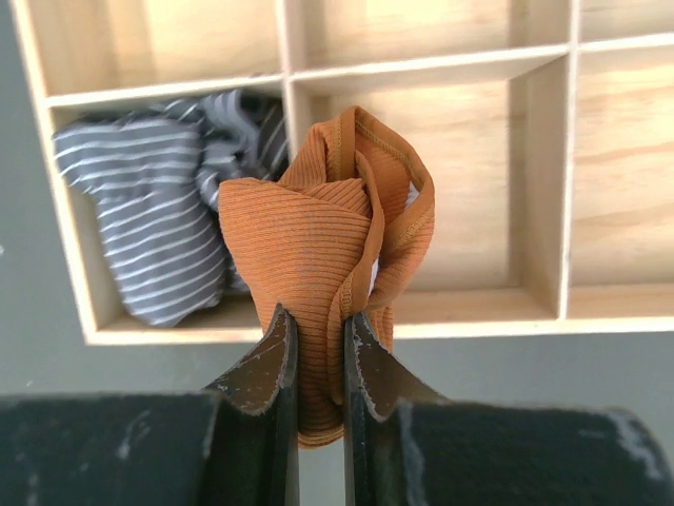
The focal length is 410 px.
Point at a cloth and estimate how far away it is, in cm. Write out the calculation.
Position in the image: (342, 227)
Edges: (256, 306), (429, 242)
Size in the image = √((429 − 256)² + (306 − 242)²) = 184 px
Actual size ≈ 6.1 cm
Distance = focal length × actual size / size in the image = 410 × 6.1 / 184 = 13.6 cm
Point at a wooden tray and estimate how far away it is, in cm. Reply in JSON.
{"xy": [534, 104], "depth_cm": 19.0}
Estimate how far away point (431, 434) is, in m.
0.036
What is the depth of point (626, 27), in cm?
18.8
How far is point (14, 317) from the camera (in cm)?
26.2
